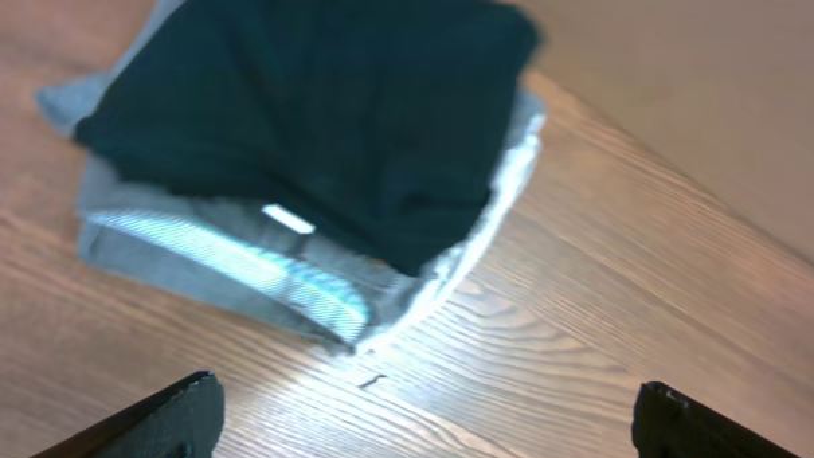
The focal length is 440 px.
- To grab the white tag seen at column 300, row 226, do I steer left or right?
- Left.
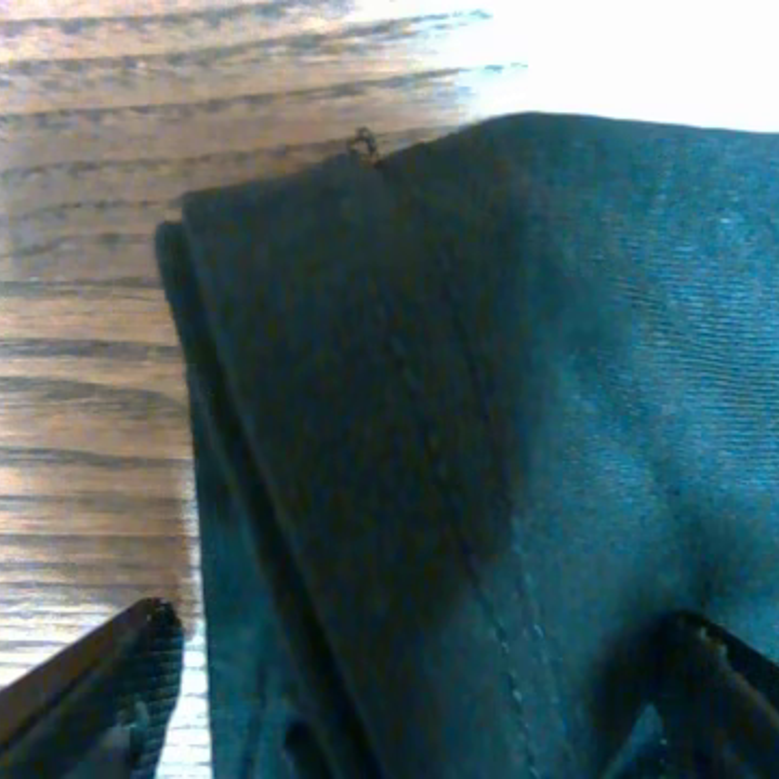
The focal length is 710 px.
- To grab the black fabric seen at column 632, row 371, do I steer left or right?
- Right.
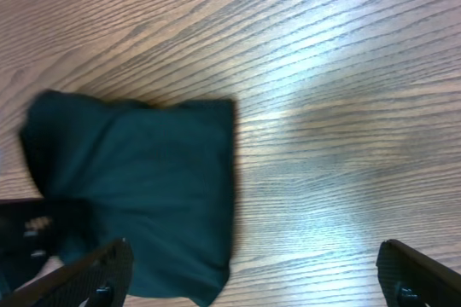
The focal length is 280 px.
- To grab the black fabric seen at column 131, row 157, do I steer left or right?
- Left.
